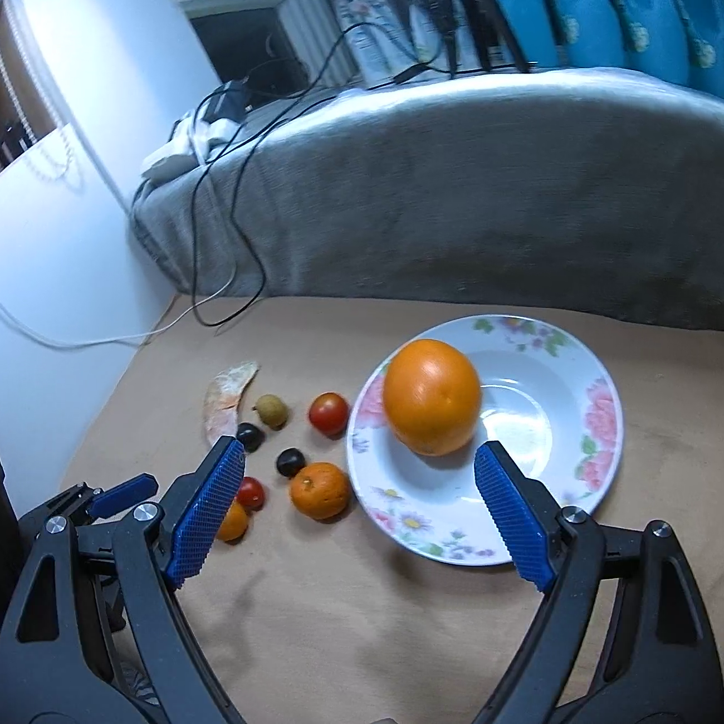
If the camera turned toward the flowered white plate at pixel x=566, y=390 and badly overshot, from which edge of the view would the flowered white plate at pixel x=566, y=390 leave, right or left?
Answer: left
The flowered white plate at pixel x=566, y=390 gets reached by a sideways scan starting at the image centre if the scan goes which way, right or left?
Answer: right
